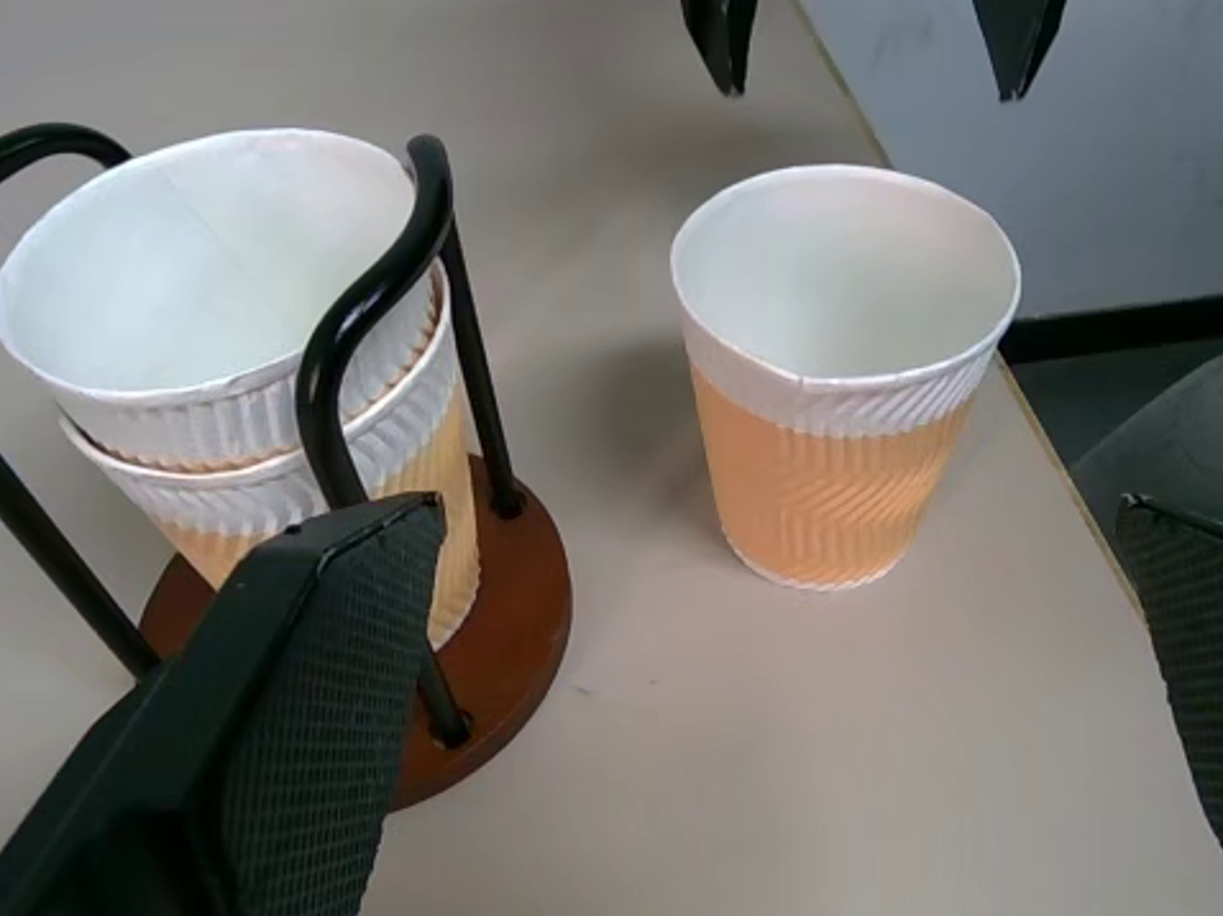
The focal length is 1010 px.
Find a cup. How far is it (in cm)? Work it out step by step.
Location: (850, 292)
Endpoints: (826, 167), (899, 559)
Apparent size = √((899 - 826)² + (559 - 167)²) = 399 px
Real size ≈ 9.7 cm
Distance = focal length · real size / apparent size = 1010 · 9.7 / 399 = 24.6 cm
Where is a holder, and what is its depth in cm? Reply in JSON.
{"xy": [484, 681], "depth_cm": 22.5}
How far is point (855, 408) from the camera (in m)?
0.197
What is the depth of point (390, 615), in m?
0.089
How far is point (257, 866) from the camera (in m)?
0.064
